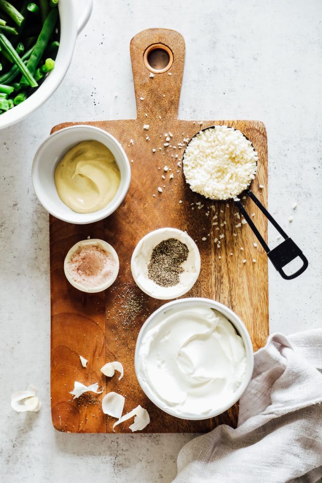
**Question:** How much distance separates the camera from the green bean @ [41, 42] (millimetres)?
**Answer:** 579

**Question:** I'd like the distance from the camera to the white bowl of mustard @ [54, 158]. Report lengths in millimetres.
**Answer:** 637

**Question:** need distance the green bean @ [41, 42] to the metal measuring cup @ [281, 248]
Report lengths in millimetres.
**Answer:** 288

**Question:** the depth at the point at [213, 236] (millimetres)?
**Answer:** 647

